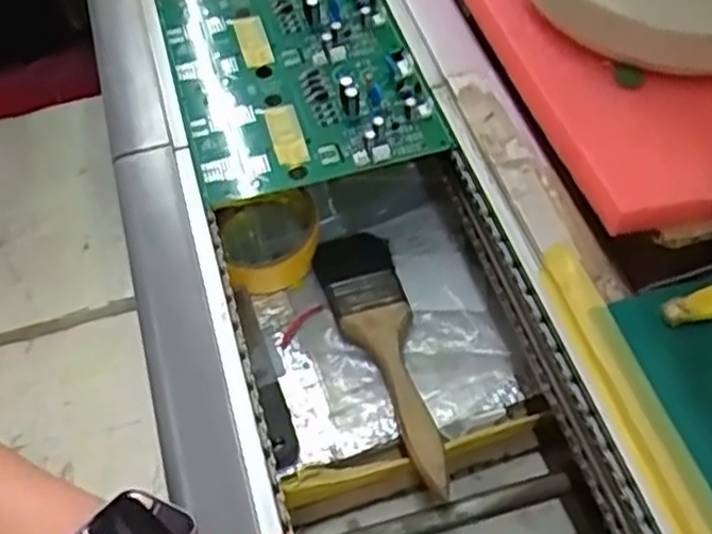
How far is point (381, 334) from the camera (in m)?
0.48
